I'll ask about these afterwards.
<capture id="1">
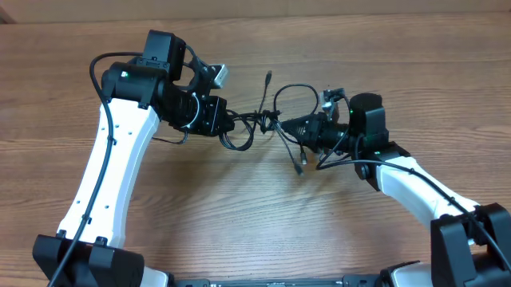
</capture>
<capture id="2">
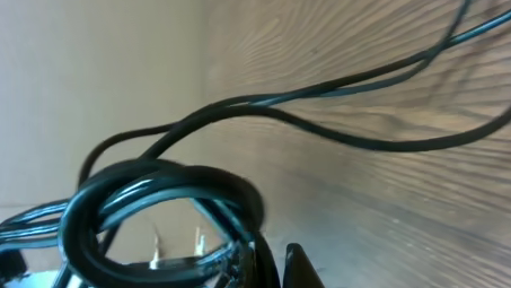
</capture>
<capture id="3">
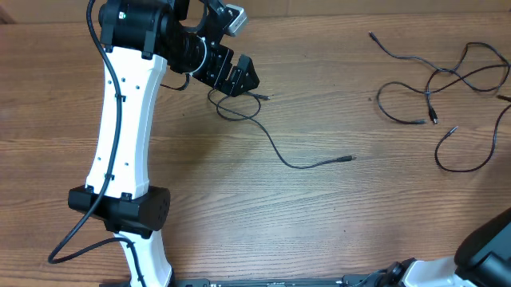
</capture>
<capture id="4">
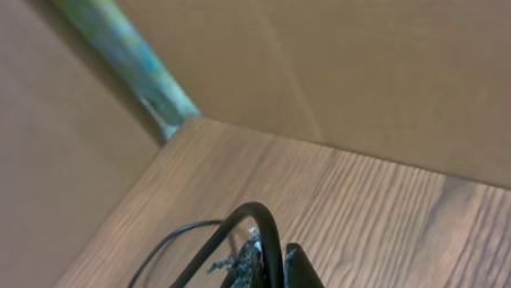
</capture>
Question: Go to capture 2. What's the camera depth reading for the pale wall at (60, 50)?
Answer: Estimated at 823 mm.

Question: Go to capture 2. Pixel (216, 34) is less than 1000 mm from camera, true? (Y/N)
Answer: Y

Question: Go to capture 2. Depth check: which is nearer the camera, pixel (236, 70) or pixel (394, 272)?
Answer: Pixel (394, 272) is in front.

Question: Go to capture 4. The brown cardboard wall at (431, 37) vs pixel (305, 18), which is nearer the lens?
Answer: The brown cardboard wall at (431, 37) is closer.

